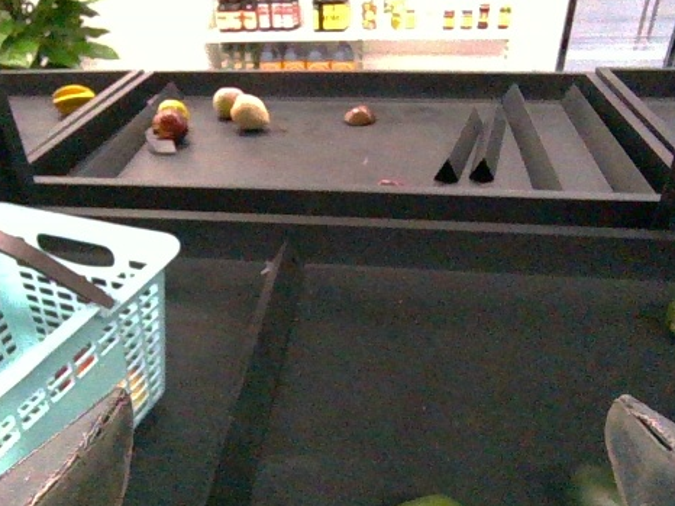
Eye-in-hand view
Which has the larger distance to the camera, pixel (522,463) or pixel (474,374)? Pixel (474,374)
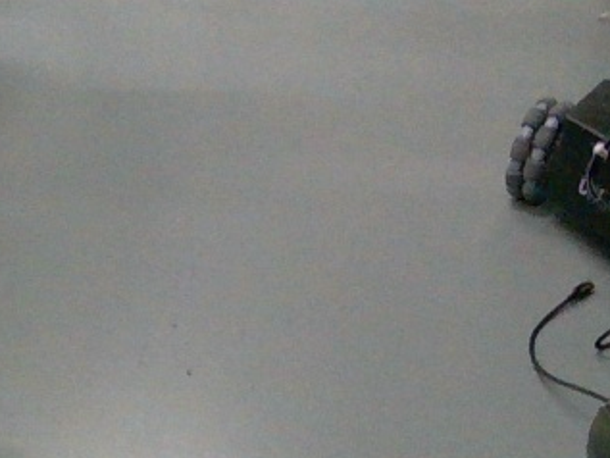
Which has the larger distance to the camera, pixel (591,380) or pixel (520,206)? Pixel (520,206)
